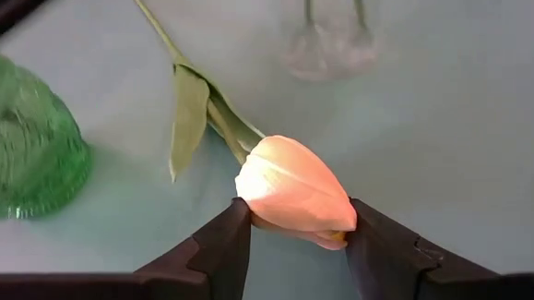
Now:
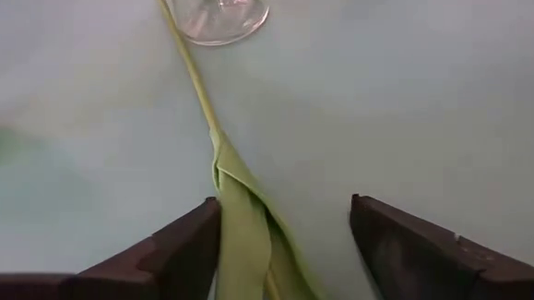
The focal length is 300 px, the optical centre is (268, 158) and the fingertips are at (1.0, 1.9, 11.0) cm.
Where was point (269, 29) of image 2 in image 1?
[370, 67]
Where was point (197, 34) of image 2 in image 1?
[294, 61]
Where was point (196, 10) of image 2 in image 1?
[296, 35]
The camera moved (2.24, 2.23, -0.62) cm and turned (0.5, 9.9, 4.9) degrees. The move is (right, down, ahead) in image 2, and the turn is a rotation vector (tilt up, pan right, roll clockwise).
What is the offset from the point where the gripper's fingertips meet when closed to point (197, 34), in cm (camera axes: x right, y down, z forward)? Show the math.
In image 1: (294, 61)
Lens distortion: small
With the camera's turn undone = (294, 61) rotated by (-0.5, -9.9, -4.9) degrees = (234, 64)
Shift in x = 234 − 197 = 37 px
Pixels from centre = 234 − 268 = -34 px
Depth = (focal length × move right − pixels from centre × move ahead) ÷ shift = (300 × 2.24 − (-34) × (-0.62)) ÷ 37 = (672 − 21.08) ÷ 37 = 650.92 ÷ 37 = 17.6 cm
Right of the camera = (x − centre x) × depth ÷ focal length = (197 − 268) × 17.6 ÷ 300 = -4.2 cm
Down from the camera = (y − centre y) × depth ÷ focal length = (34 − 158) × 17.6 ÷ 300 = -7.3 cm
Offset = (right, down, depth) − fingertips = (-4.2, -7.3, 17.6) − (1.0, 1.9, 11.0) = (-5.2, -9.2, 6.6) cm
If I closed now, would that point be between the fingertips? no
